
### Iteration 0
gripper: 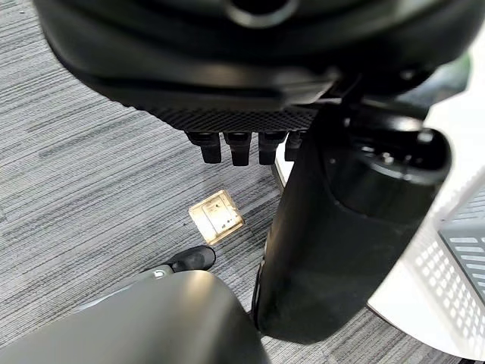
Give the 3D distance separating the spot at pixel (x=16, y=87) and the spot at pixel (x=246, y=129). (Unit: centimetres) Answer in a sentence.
The Euclidean distance from the spot at pixel (x=16, y=87) to the spot at pixel (x=246, y=129) measures 82.9 cm.
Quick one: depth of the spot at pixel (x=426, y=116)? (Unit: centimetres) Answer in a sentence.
Looking through the camera, the spot at pixel (x=426, y=116) is about 5.1 cm away.

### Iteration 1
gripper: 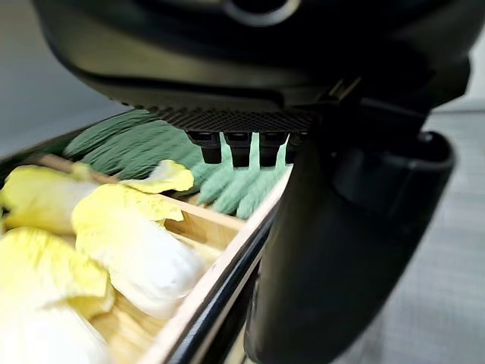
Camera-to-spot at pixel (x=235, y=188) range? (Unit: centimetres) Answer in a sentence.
The spot at pixel (x=235, y=188) sits 35.4 cm from the camera.
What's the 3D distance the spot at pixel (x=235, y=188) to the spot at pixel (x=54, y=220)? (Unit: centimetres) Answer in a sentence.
Going straight from the spot at pixel (x=235, y=188) to the spot at pixel (x=54, y=220) covers 25.7 cm.
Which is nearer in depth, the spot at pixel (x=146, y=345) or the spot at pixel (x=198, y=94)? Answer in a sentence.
The nearer to the camera, of the spot at pixel (x=146, y=345) and the spot at pixel (x=198, y=94), is the spot at pixel (x=198, y=94).
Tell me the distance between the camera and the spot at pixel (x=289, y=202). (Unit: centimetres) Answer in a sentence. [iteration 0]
From the look of it, the spot at pixel (x=289, y=202) is 6.5 cm from the camera.
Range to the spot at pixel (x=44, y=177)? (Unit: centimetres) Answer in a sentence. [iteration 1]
The camera sees the spot at pixel (x=44, y=177) at a depth of 34.5 cm.
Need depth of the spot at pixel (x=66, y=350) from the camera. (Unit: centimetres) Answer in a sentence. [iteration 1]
The distance between the lens and the spot at pixel (x=66, y=350) is 15.8 cm.
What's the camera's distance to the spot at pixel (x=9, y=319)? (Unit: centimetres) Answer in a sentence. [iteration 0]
The range from the camera to the spot at pixel (x=9, y=319) is 51.1 cm.
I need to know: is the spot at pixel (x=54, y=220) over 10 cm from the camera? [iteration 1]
Yes.
